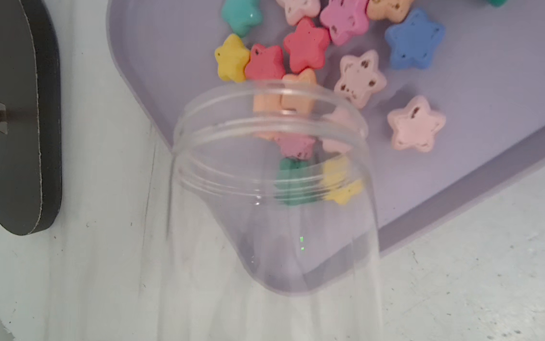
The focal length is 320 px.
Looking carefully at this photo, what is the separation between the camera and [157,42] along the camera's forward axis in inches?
8.18

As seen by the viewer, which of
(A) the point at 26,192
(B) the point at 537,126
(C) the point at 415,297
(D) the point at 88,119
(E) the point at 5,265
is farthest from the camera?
(E) the point at 5,265

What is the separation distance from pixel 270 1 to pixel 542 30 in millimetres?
116

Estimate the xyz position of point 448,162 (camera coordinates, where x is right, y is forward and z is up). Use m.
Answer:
(0.080, 0.153, 0.002)

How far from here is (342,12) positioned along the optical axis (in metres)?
0.152

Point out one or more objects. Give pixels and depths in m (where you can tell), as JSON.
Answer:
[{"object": "lilac tray", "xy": [533, 84], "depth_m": 0.137}, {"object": "candies", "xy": [343, 14], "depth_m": 0.152}, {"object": "clear jar", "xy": [273, 268]}]

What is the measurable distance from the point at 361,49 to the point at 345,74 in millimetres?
16

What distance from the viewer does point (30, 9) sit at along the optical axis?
0.787 feet

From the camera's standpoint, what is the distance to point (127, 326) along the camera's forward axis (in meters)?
0.277

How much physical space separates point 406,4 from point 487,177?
78 mm

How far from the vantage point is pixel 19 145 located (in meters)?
0.272

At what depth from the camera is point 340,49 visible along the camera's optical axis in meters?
0.164

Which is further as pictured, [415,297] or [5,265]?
[5,265]

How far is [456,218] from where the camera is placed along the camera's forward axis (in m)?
0.157

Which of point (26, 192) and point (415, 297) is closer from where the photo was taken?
point (415, 297)

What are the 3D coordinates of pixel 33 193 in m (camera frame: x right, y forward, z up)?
(-0.208, 0.275, -0.019)

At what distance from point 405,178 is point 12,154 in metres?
0.312

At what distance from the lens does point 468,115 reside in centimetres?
14.7
